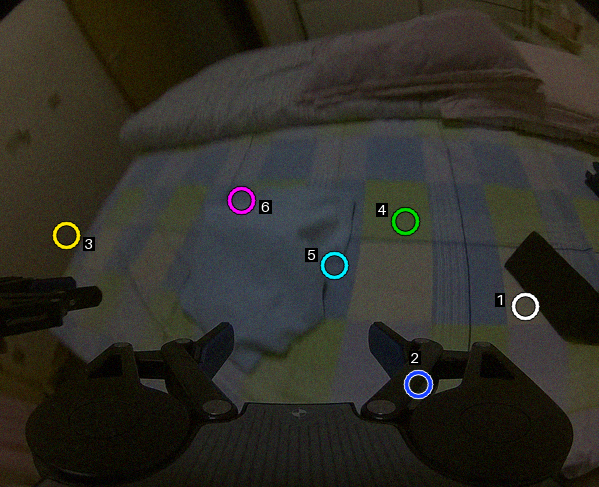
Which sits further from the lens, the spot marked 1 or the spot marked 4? The spot marked 4.
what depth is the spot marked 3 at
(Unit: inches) 53.5 inches.
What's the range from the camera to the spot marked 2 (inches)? 2.6 inches.
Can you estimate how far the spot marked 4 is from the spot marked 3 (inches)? 76.4 inches.
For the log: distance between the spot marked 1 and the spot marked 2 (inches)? 18.6 inches.
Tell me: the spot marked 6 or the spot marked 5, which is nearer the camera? The spot marked 5.
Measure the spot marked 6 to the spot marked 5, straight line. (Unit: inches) 12.5 inches.
